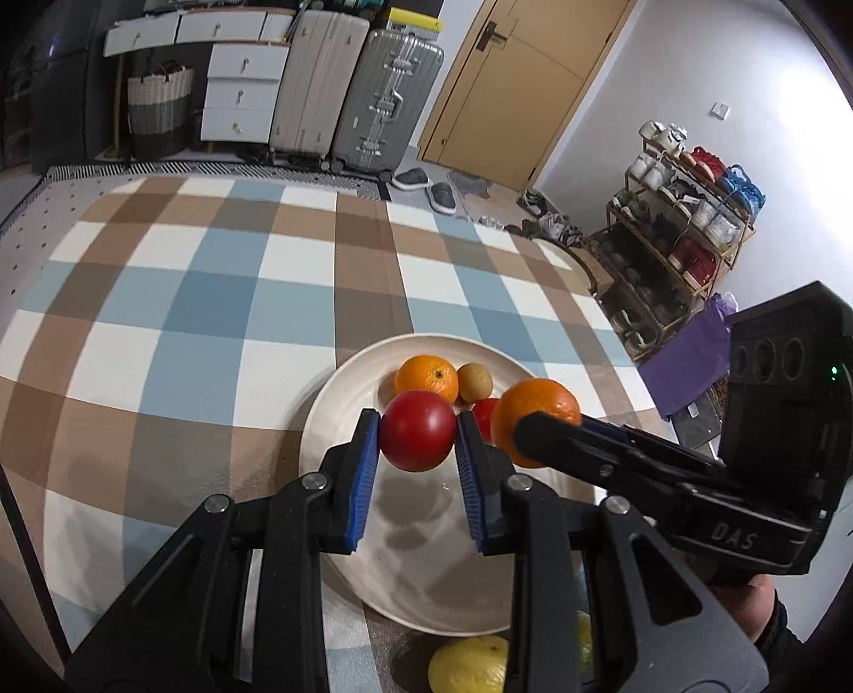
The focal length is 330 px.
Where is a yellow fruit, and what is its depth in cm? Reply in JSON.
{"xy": [475, 378], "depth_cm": 22.2}
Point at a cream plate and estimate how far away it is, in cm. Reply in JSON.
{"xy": [416, 566], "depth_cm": 14.7}
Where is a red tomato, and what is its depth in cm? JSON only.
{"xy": [419, 422], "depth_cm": 11.1}
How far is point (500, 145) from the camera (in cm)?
198.5
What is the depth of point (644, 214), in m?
1.258
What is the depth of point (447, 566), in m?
0.151
